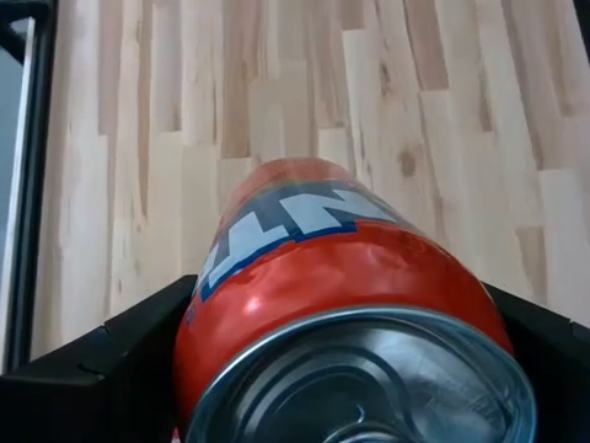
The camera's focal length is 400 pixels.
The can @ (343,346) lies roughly 5.2 centimetres from the fingertips.
